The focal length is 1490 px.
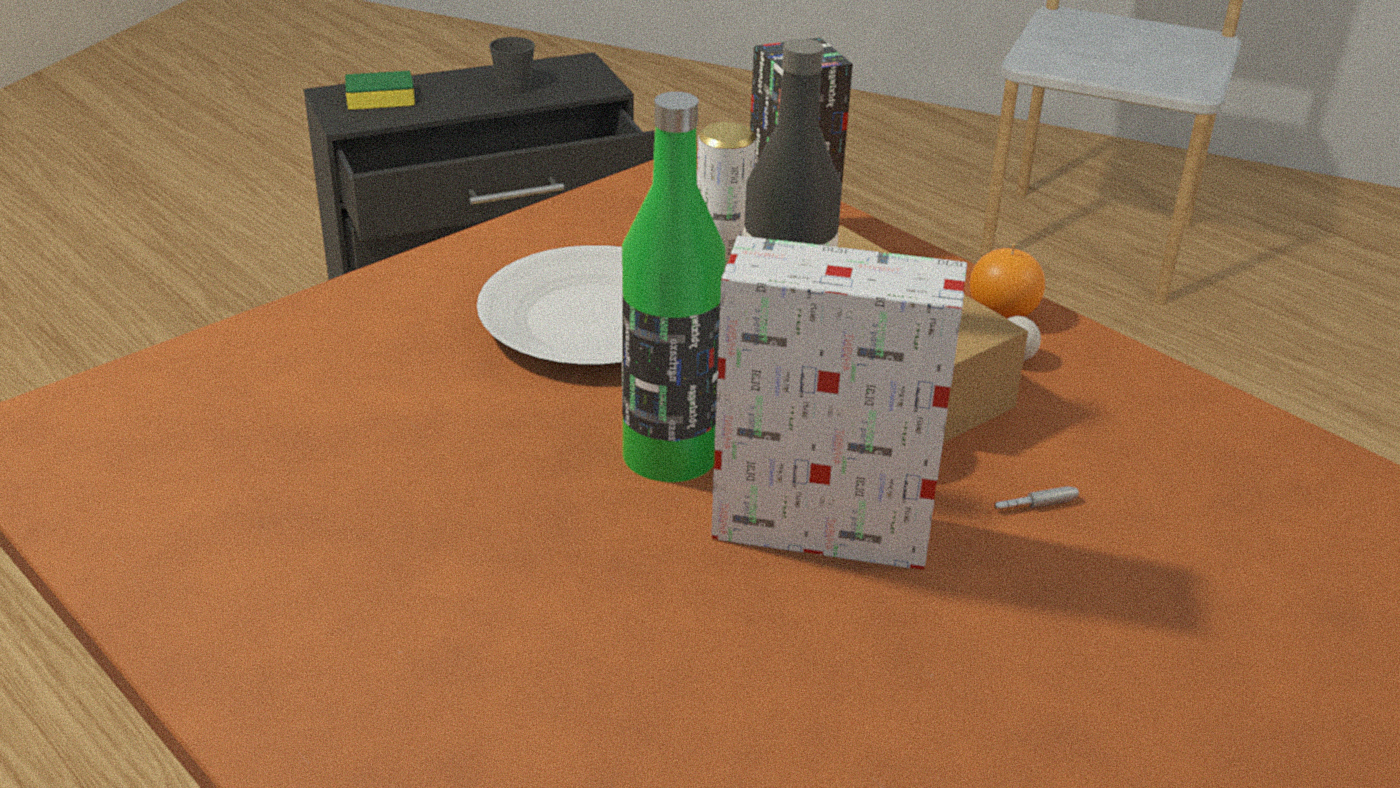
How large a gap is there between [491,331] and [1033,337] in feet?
1.544

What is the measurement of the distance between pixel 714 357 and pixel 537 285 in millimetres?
325

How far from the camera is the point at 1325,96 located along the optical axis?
361.9 centimetres

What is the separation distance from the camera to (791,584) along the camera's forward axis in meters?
1.066

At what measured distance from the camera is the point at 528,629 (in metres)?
1.021

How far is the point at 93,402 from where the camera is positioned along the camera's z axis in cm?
123.0

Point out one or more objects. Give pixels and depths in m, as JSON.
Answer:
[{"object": "plug", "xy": [1041, 498], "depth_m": 1.140}, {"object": "box", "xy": [833, 398], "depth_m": 1.015}]

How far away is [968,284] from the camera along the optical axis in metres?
1.430

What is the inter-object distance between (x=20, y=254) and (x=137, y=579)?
244.6 centimetres

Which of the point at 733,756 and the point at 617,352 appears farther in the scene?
the point at 617,352

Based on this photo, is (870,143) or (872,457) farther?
(870,143)

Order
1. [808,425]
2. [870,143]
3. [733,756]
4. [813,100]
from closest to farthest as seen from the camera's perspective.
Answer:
[733,756] < [808,425] < [813,100] < [870,143]

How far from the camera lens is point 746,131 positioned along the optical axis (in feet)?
4.546

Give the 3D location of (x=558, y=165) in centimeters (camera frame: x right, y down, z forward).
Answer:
(-22.3, -36.1, 235.4)

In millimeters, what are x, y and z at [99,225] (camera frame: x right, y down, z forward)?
(-1340, -376, 3328)

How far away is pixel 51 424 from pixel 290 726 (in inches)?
16.34

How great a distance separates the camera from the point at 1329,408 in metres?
2.851

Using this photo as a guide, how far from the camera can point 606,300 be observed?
4.526 ft
